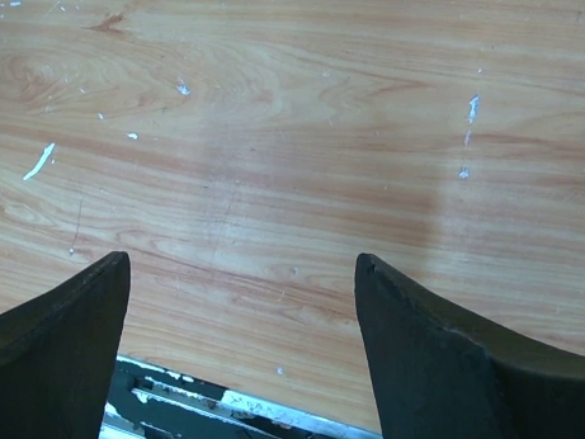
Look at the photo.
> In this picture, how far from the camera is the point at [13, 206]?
31.5 cm
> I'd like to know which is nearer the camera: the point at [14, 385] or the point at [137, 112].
the point at [14, 385]
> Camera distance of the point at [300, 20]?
26.6 cm
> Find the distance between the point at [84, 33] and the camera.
29.3 cm
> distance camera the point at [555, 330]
25.4 cm
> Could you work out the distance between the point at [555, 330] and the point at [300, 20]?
20.4 cm
